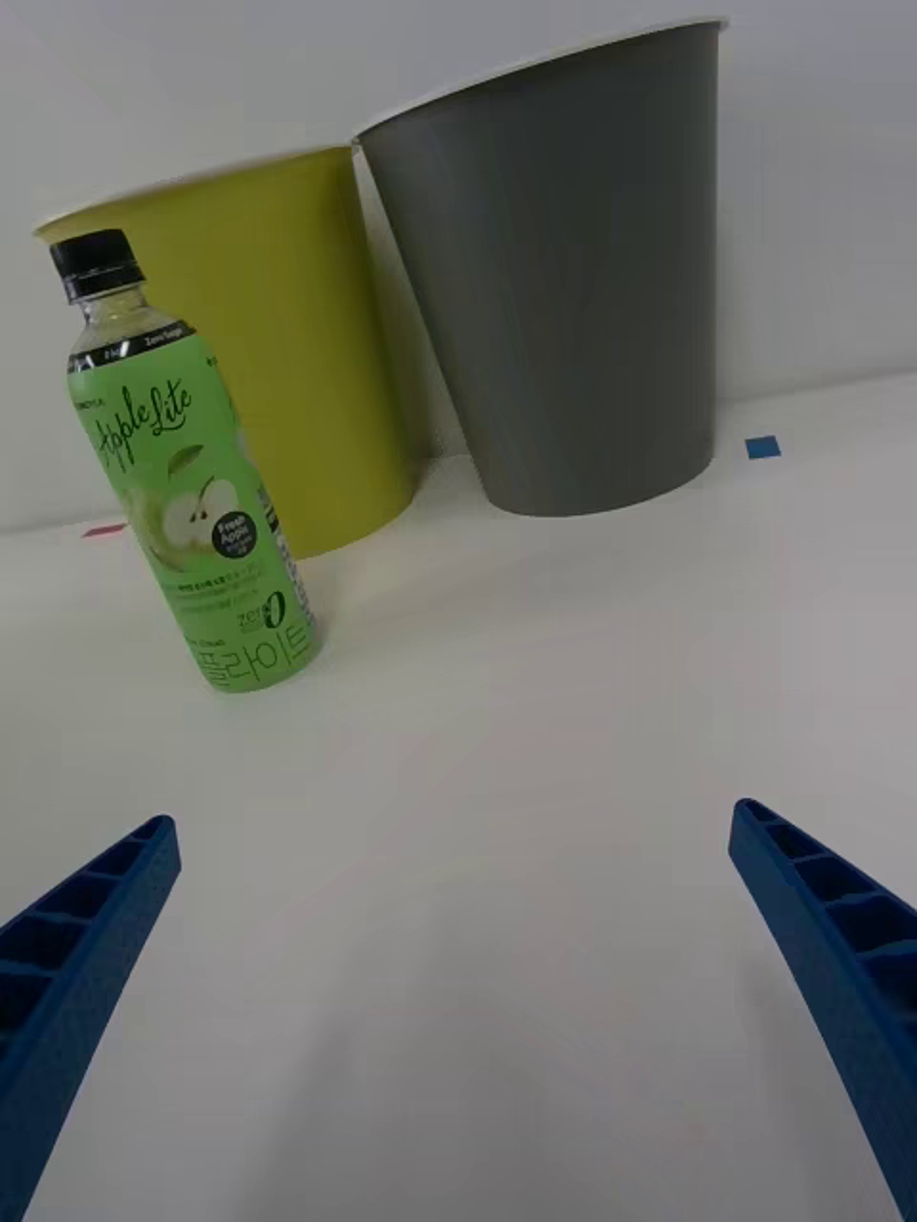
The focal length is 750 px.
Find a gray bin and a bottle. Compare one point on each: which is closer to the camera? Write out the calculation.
Gray bin: at (562, 260), depth ≈ 38.2 cm
Bottle: at (153, 405), depth ≈ 29.9 cm
Comparison: 29.9 < 38.2
Answer: bottle
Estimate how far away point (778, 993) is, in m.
0.182
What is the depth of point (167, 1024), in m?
0.215
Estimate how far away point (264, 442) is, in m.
0.468
